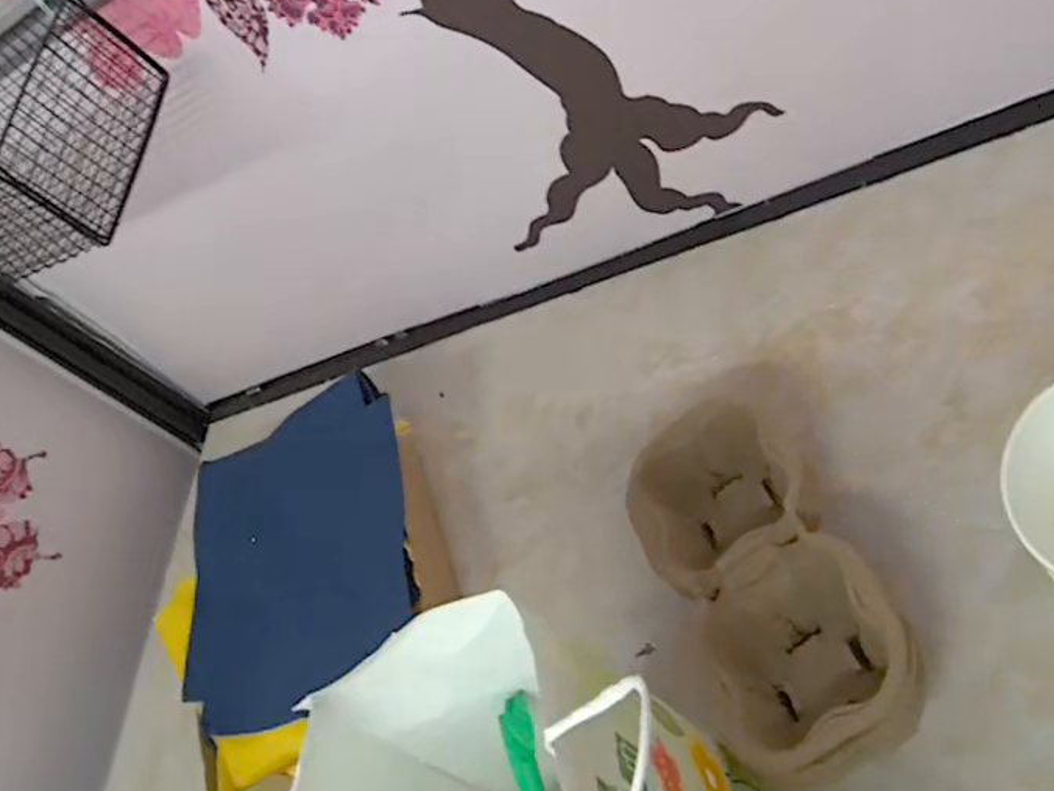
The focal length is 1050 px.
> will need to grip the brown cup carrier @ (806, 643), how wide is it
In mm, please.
I'd put it at 95 mm.
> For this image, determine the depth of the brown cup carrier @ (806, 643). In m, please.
Maybe 0.568 m.
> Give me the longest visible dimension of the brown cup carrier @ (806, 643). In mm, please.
I'd guess 213 mm.
